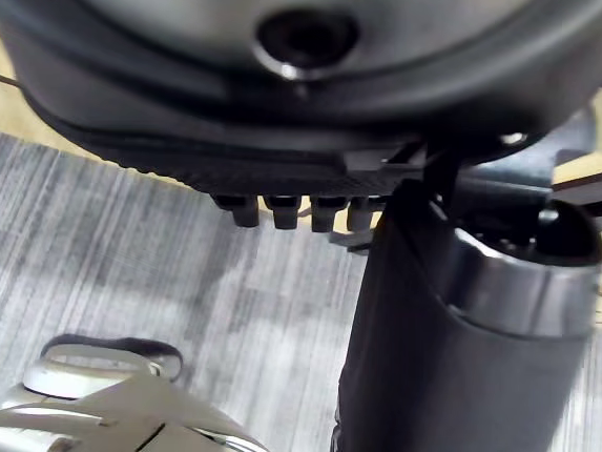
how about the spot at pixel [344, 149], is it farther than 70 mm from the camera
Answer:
No.
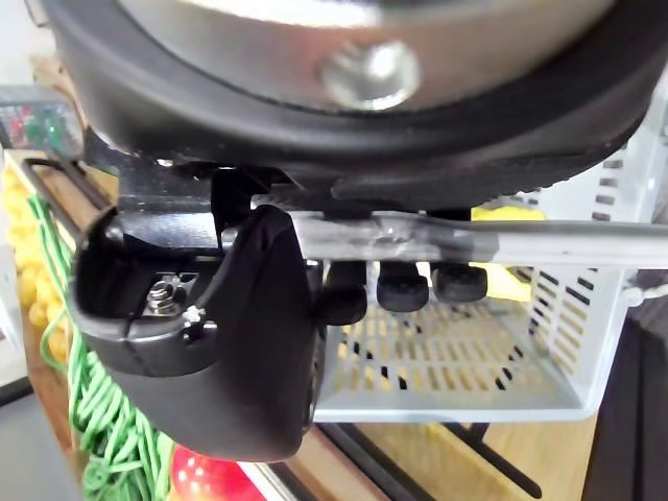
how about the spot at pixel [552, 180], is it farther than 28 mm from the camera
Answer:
Yes.
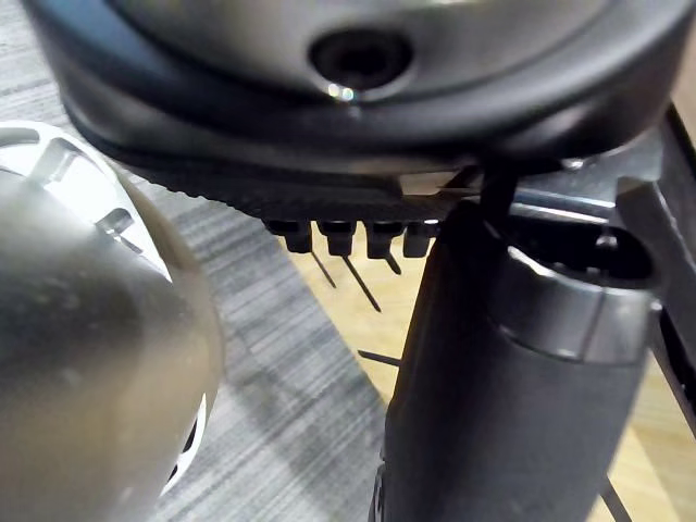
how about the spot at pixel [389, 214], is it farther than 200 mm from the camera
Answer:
No.
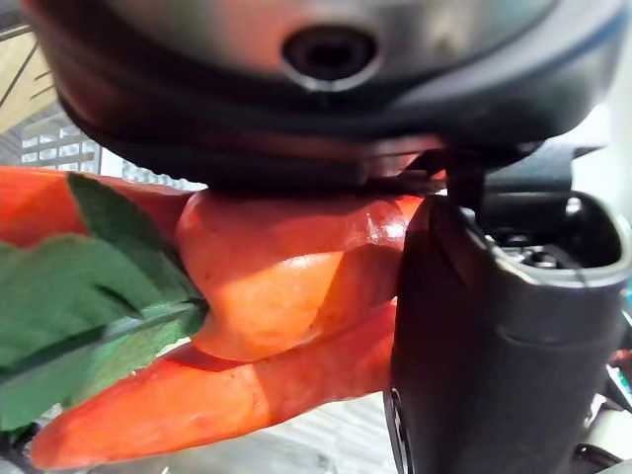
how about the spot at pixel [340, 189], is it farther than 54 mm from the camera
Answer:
Yes.
